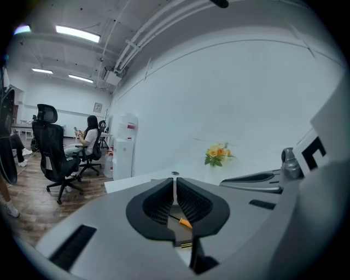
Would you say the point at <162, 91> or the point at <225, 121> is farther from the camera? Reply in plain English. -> The point at <162, 91> lies farther out.
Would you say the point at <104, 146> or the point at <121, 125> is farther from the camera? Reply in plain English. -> The point at <104, 146> lies farther out.
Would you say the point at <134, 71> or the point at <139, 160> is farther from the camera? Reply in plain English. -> The point at <134, 71> lies farther out.
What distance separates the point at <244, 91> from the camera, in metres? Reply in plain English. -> Somewhere near 0.44 meters.
